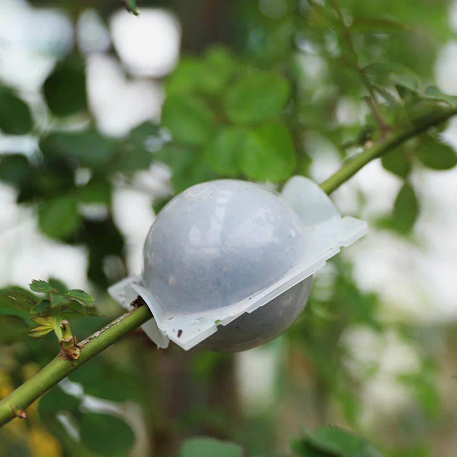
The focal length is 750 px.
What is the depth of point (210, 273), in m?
0.244
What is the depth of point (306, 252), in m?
0.255
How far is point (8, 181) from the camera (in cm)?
36.9
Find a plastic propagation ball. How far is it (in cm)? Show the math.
Position in the image: (234, 262)
Edge pixels: (126, 306), (337, 211)
Apparent size = √((337 − 126)² + (306 − 211)²) = 231 px
Actual size ≈ 7.6 cm
Depth = focal length × actual size / apparent size = 750 × 7.6 / 231 = 24.7 cm
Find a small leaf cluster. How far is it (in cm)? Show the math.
Position in the image: (226, 120)
Edge pixels: (173, 71), (288, 176)
Apparent size = √((288 − 173)² + (176 − 71)²) = 156 px
Actual size ≈ 7.3 cm
Depth = focal length × actual size / apparent size = 750 × 7.3 / 156 = 35.1 cm
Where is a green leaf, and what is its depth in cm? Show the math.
Position in the image: (80, 148)
Edge pixels: (39, 142), (112, 152)
Apparent size = √((112 − 39)² + (152 − 142)²) = 74 px
Actual size ≈ 3.7 cm
Depth = focal length × actual size / apparent size = 750 × 3.7 / 74 = 37.5 cm
